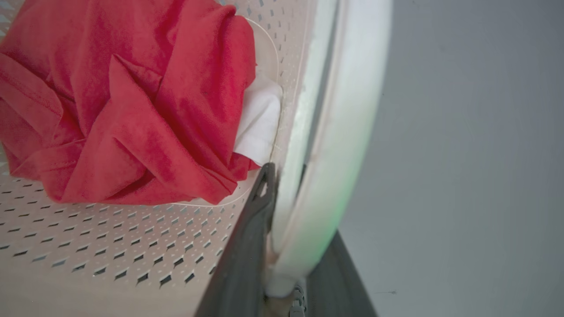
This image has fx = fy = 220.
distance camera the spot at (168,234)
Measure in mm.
196 mm
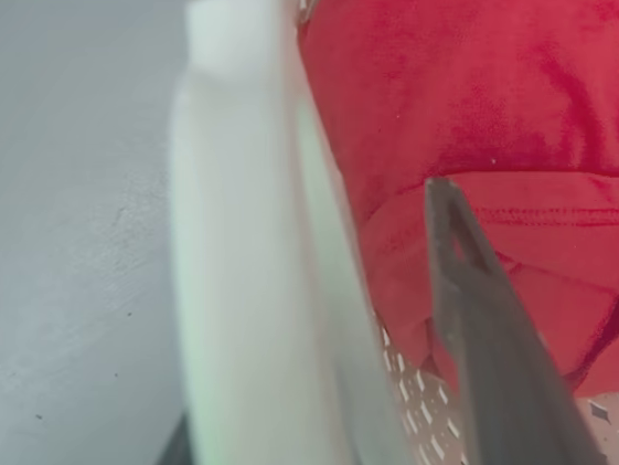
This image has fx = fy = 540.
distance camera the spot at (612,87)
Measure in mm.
162 mm
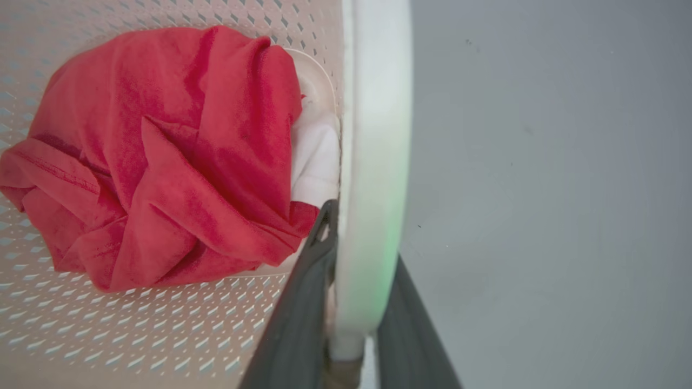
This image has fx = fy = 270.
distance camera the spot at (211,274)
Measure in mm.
201 mm
